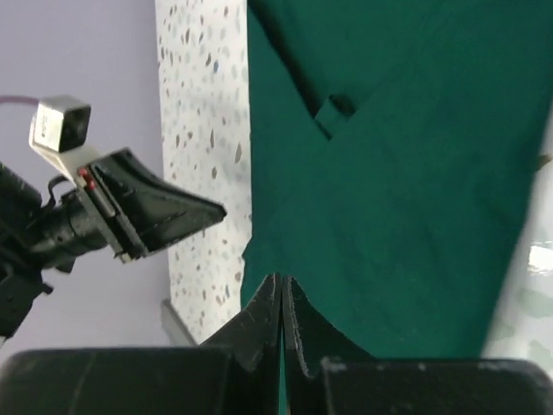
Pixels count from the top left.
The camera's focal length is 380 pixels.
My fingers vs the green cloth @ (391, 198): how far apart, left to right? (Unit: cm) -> The horizontal offset in the image from the tool tip to the green cloth @ (391, 198) is 7.5 centimetres right.
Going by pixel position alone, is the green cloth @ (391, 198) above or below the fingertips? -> The green cloth @ (391, 198) appears above the fingertips in the 2D image.
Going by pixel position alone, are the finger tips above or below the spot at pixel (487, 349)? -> In the 2D image, the finger tips are above the spot at pixel (487, 349).
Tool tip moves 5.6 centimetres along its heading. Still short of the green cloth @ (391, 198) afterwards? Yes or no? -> Yes.
